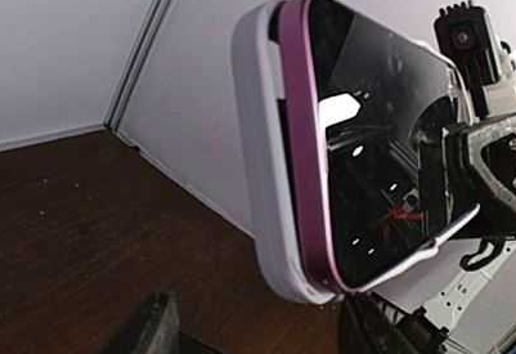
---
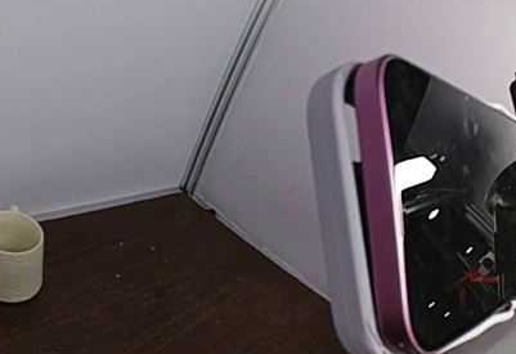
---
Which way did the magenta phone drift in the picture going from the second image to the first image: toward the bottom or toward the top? toward the top
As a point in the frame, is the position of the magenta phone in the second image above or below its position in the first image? below
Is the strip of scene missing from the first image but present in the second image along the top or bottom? top
